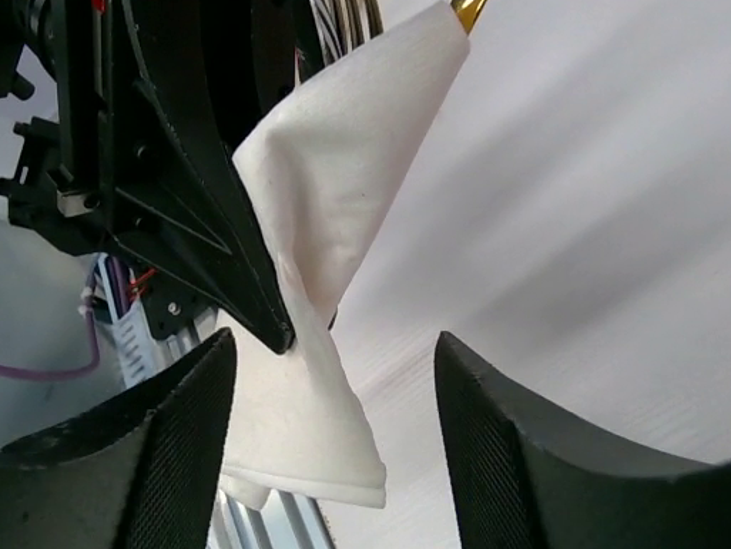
between the point at <352, 350> and the point at <73, 120> which is further from camera Answer: the point at <352, 350>
between the point at <191, 113> and the point at <44, 157> which is further from camera Answer: the point at <44, 157>
between the point at <435, 469> and the point at <240, 268> which is further from camera Answer: the point at <435, 469>
Find the distance between the point at <352, 350> and the point at <435, 469>. Answer: approx. 9.7 cm
I want to know how far the point at <631, 188> is from the camera. Answer: approx. 32.8 cm
Say how far the point at <191, 113> is from the point at <73, 120>. Answer: approx. 4.8 cm
